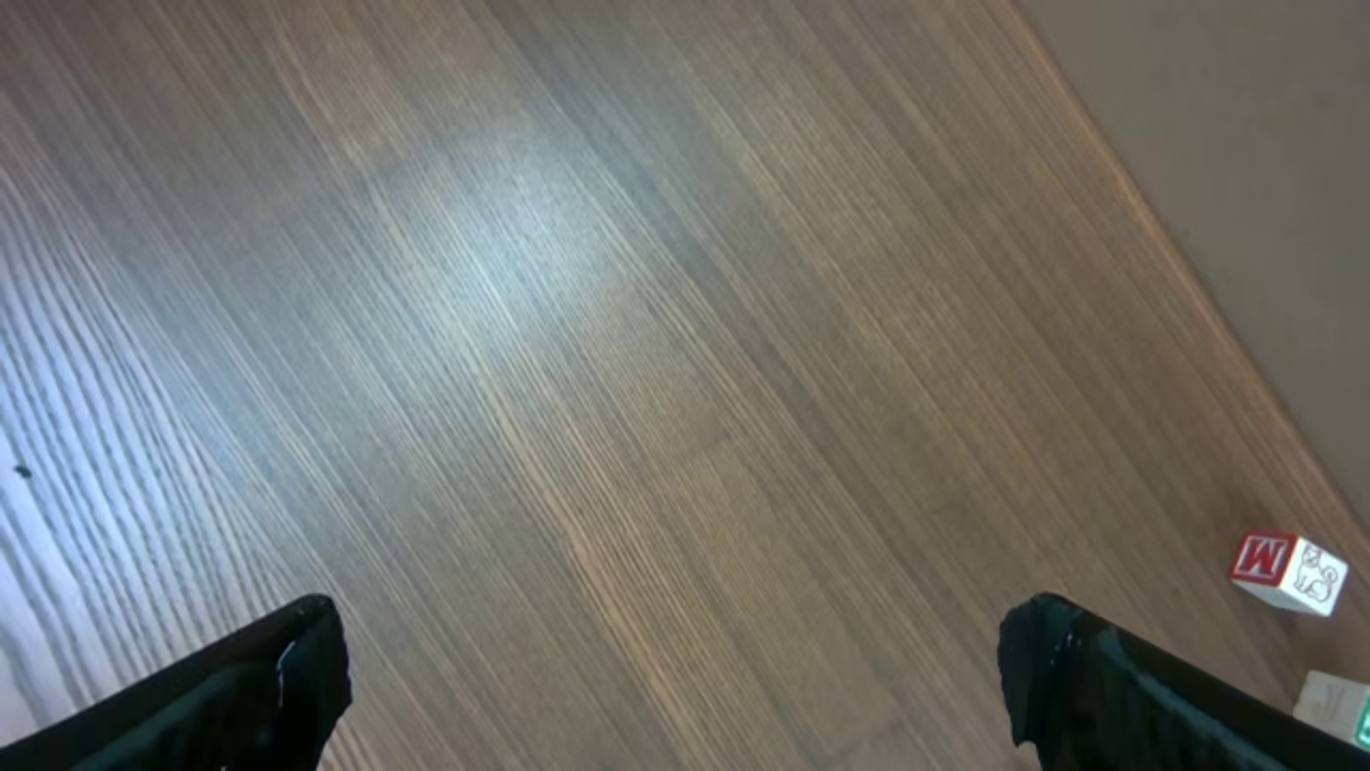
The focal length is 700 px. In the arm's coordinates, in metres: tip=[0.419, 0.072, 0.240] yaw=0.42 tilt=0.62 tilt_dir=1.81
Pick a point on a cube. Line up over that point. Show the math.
Cube: at (1287, 568)
Going straight down, the gripper lands at: (617, 533)
Gap right in the picture ≈ 0.338 m
Gap up in the picture ≈ -0.015 m
Picture right, in the arm's axes = (cos(yaw), sin(yaw)) = (cos(0.42), sin(0.42)) = (0.913, 0.408)
Picture up, in the arm's axes = (-sin(yaw), cos(yaw)) = (-0.408, 0.913)
Move = gap right × picture right + gap up × picture up = 0.338 × (0.913, 0.408) + (-0.015) × (-0.408, 0.913) = (0.315, 0.124) m
Goal = tip + move = (0.419, 0.072) + (0.315, 0.124) = (0.734, 0.196) m
Length of the move = √(0.315² + 0.124²) = 0.339 m
Lined up before moving (within 0.02 m)? 0.339 ≥ 0.02, so no
